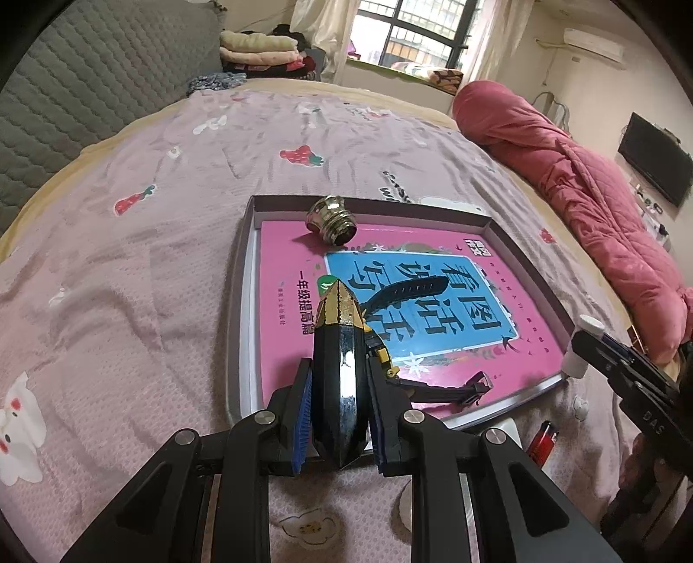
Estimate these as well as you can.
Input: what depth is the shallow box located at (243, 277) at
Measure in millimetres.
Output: about 186 mm
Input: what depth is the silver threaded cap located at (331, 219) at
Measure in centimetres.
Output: about 22.4 cm
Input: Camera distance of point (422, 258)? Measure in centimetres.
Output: about 26.2 cm
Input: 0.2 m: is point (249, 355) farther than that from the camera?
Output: nope
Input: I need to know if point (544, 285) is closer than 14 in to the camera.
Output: yep
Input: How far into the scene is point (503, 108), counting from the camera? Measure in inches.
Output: about 25.1 in
